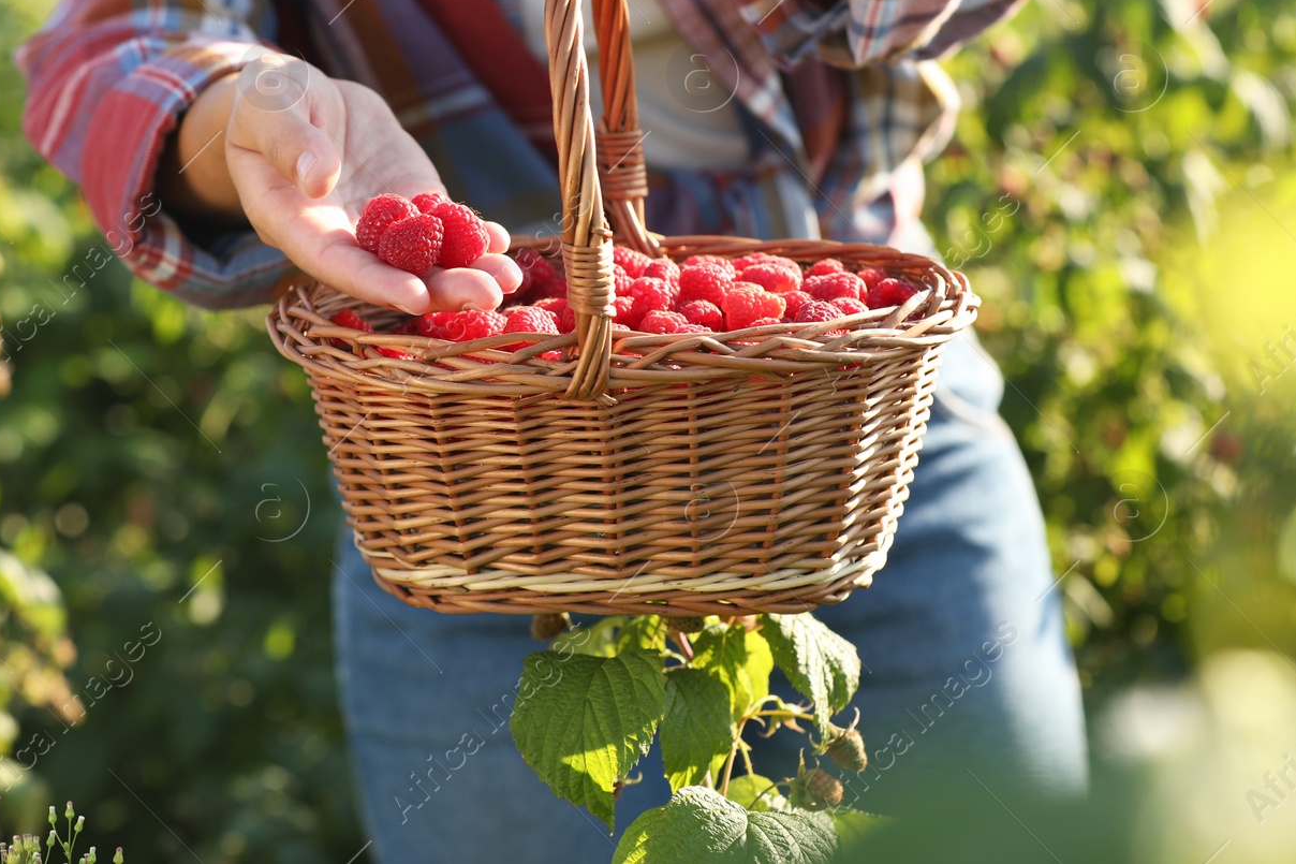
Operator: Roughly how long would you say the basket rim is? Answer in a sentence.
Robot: It measures roughly 27.2 cm.
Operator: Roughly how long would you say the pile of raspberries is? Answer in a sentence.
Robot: It measures roughly 23.7 cm.
